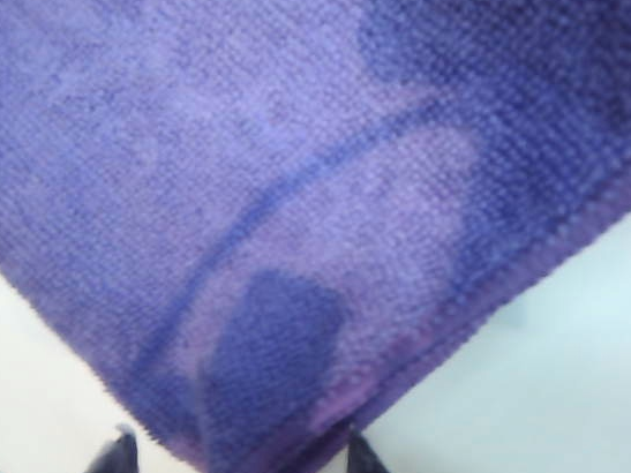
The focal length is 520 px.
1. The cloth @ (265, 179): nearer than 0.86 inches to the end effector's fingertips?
no
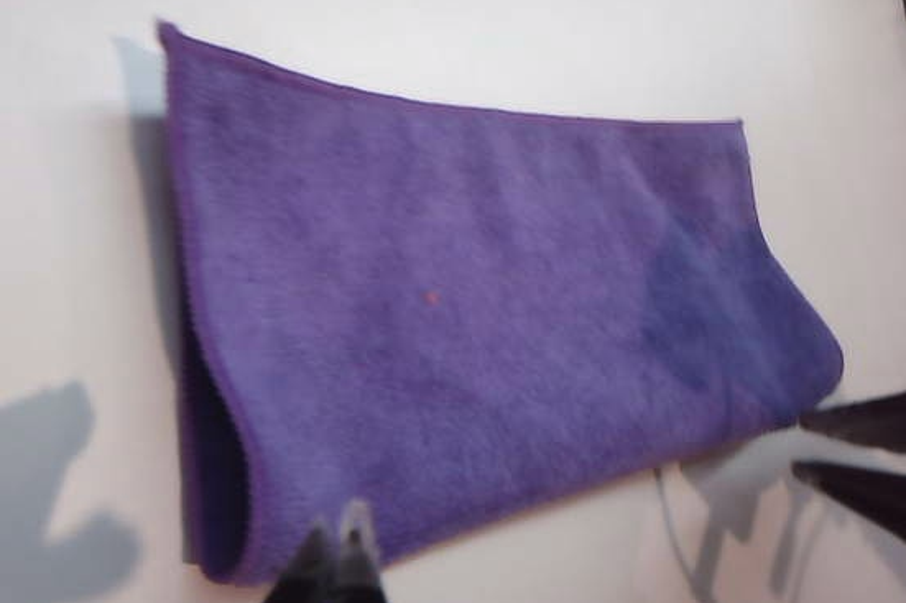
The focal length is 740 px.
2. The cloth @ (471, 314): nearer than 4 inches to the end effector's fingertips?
no
